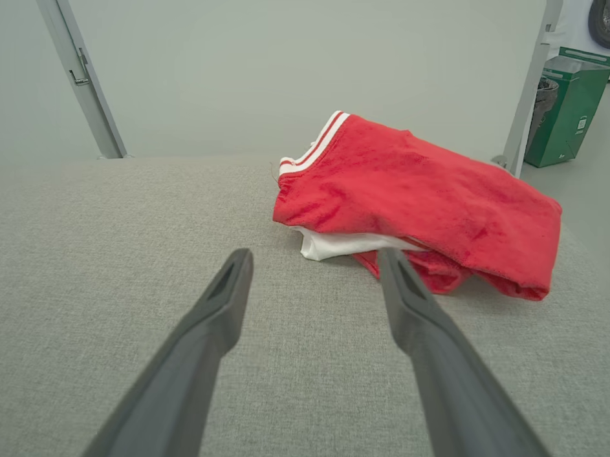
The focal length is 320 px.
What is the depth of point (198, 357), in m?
0.07
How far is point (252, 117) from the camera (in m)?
0.70
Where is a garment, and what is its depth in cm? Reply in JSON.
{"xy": [426, 200], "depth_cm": 21.7}
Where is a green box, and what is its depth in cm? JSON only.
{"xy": [566, 106], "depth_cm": 120.5}
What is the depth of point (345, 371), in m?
0.19
